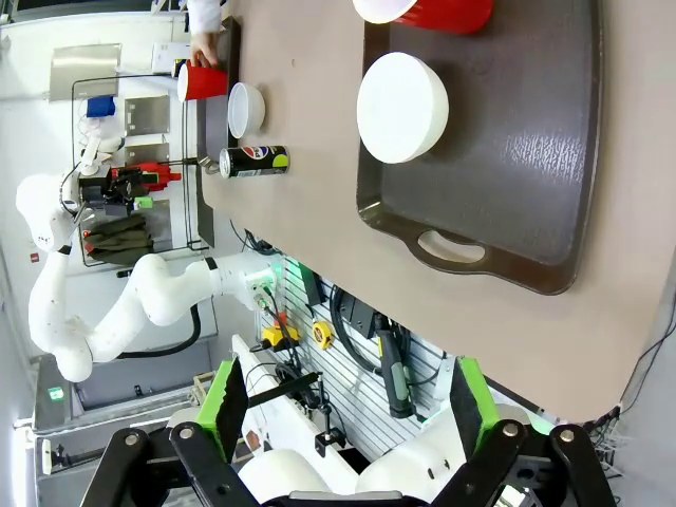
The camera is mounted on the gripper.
In the actual world, the spot at <154, 269> is how far from the black drink can @ <254, 162>?
(A) 35 centimetres
(B) 51 centimetres
Answer: B
Compute the depth of the black drink can @ <254, 162> in camera coordinates.
(A) 100 centimetres
(B) 39 centimetres
(C) 24 centimetres
(D) 62 centimetres
Answer: D
Please tell me the depth of the spot at <333, 230> as seen from the camera.
(A) 42 centimetres
(B) 115 centimetres
(C) 82 centimetres
(D) 59 centimetres
Answer: D
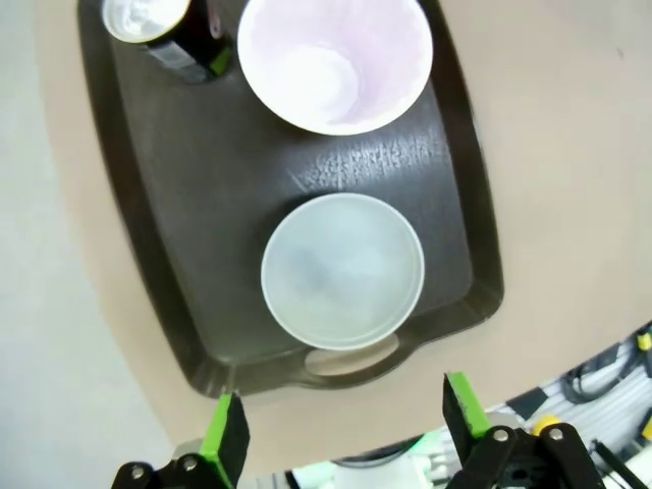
In the actual world, the bowl @ <341, 270> is how far from the spot at <252, 452>?
(A) 22 centimetres
(B) 48 centimetres
Answer: A
Compute the depth of the spot at <95, 371> in camera coordinates.
(A) 31 centimetres
(B) 18 centimetres
Answer: A
Please tell me the depth of the bowl @ <341, 270> as seen from the camera.
(A) 16 centimetres
(B) 28 centimetres
(C) 9 centimetres
Answer: B
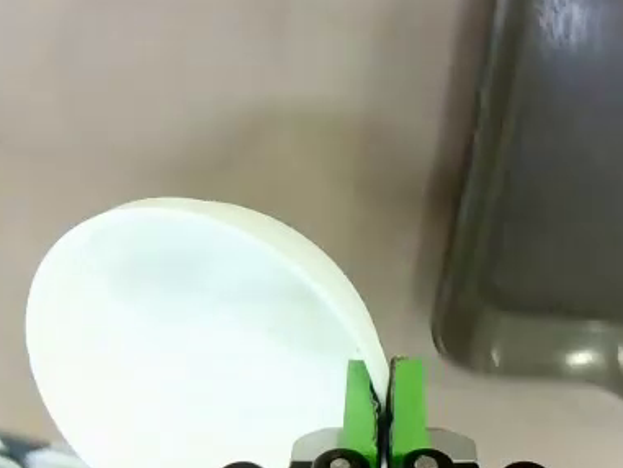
In the actual world, the spot at <218, 67> is how far from the spot at <535, 233>?
(A) 15 centimetres
(B) 28 centimetres
Answer: A
Compute the depth of the spot at <560, 465> in camera coordinates.
(A) 58 centimetres
(B) 31 centimetres
Answer: B
Please tell me the depth of the spot at <7, 74> as seen from the camera.
(A) 47 centimetres
(B) 23 centimetres
(C) 11 centimetres
(D) 6 centimetres
Answer: B
